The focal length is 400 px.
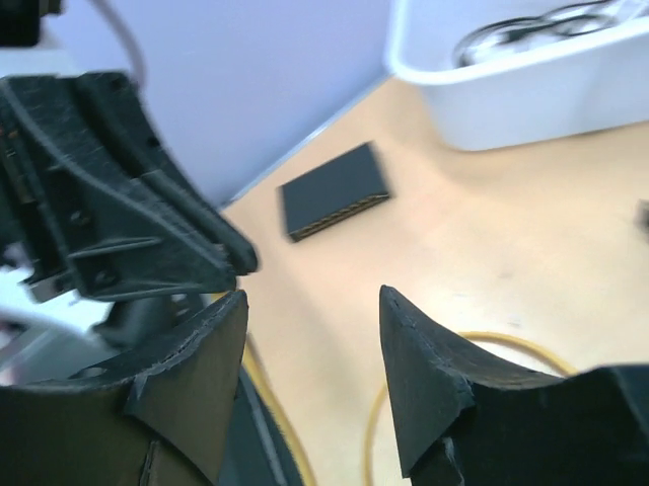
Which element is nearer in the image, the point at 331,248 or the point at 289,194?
the point at 331,248

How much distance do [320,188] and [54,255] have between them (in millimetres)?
409

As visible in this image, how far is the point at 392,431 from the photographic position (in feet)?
1.266

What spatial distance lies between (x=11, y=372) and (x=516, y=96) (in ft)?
3.202

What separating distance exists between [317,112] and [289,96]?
64 millimetres

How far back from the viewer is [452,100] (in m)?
0.415

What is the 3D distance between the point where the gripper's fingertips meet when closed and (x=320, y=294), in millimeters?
363

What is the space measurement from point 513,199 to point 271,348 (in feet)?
1.107

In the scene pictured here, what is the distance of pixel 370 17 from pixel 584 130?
39.3 cm

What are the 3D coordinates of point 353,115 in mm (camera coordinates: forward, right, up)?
(661, 44, 215)

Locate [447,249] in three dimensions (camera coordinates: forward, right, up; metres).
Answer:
(0.456, 0.138, -0.004)

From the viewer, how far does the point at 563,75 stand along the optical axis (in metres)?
0.362

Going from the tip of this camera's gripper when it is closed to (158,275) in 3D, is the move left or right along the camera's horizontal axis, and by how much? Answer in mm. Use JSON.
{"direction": "left", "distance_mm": 69}

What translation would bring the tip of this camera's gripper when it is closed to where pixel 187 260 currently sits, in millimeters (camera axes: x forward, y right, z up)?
(15, -52, 13)

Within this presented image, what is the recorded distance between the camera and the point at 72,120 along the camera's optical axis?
16.8 centimetres

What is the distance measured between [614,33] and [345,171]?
0.327m

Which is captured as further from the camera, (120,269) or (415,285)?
(415,285)

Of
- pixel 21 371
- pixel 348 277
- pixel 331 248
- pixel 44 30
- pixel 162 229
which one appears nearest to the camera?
pixel 162 229

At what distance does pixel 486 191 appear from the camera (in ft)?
1.544

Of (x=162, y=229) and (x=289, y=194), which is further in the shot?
(x=289, y=194)

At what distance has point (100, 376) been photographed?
0.236 feet

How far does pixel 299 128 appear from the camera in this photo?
28.55 inches

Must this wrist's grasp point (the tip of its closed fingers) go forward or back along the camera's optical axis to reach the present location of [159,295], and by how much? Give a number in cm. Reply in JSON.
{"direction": "forward", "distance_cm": 3.0}

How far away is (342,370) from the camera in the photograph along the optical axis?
443 millimetres

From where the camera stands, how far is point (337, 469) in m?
0.391

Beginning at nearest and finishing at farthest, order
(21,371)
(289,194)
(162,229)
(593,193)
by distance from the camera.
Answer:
(162,229) < (593,193) < (289,194) < (21,371)

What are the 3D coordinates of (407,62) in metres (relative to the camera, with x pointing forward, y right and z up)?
(0.456, 0.092, 0.211)
